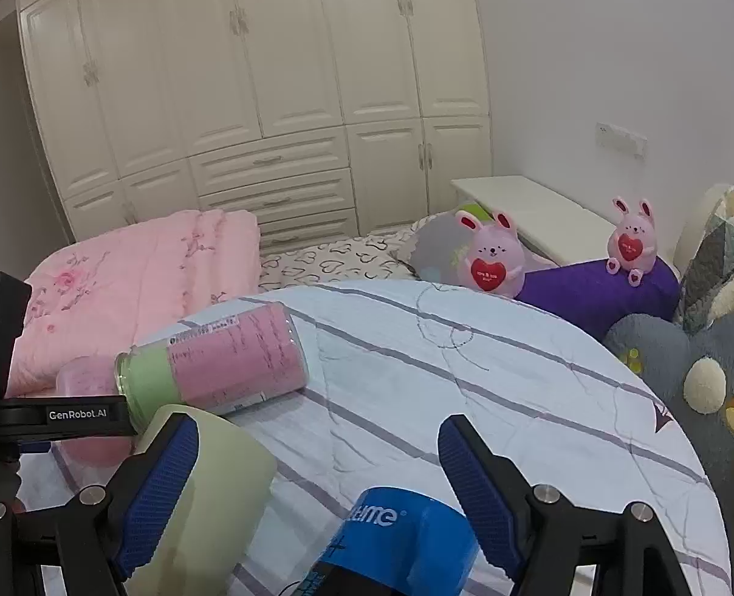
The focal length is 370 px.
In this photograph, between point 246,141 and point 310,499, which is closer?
point 310,499

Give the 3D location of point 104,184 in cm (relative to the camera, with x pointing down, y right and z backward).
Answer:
(-61.6, -131.4, -151.3)

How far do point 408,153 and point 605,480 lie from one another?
6.001ft

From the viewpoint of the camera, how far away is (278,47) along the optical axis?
4.631ft

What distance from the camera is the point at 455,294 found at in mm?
360

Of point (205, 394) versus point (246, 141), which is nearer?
point (205, 394)

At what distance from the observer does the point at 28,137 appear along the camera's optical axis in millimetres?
2038

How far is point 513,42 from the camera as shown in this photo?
1.312 meters

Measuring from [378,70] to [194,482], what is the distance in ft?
6.049

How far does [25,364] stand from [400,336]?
804 millimetres

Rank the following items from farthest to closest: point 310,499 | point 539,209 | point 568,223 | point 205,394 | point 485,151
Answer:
point 485,151 → point 539,209 → point 568,223 → point 205,394 → point 310,499

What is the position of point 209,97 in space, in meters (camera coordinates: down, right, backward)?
(-0.954, -0.693, -1.459)

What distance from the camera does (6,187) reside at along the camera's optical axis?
1.831m

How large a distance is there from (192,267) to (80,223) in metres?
1.270

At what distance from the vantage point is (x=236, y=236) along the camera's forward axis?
119.8 centimetres

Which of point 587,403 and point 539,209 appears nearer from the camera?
point 587,403

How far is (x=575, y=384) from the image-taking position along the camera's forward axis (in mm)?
246

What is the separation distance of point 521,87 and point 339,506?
1.777m

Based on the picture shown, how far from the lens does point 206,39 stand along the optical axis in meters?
1.305

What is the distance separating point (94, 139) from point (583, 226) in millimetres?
2149

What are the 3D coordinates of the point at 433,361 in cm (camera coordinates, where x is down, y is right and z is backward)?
(4.8, 5.2, -28.5)

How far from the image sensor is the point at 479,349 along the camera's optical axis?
0.291m

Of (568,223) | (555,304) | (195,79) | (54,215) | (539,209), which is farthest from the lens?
(54,215)
